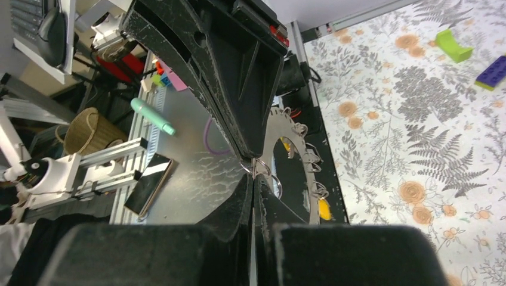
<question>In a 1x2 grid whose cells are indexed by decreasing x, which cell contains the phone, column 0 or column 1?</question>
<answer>column 1</answer>
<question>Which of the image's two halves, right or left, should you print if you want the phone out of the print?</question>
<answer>right</answer>
